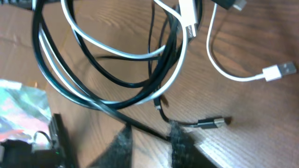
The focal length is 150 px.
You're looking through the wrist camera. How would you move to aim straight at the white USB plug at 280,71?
Move the gripper 0.140 m to the right and 0.016 m up.
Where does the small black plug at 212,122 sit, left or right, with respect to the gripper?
right
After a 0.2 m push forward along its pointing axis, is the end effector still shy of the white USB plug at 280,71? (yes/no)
No
